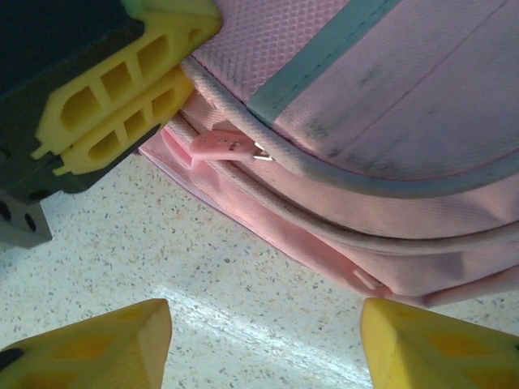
Would the horizontal pixel coordinate of the centre be smaller than that of the teal binding strip? yes
If the image were rotated by four quarter turns, would the teal binding strip sit on the right or left? right
In normalised coordinates running from -1 at the left edge to +1 at the right edge, is the bag seen at (379, 104)'s horizontal coordinate positive or negative? positive
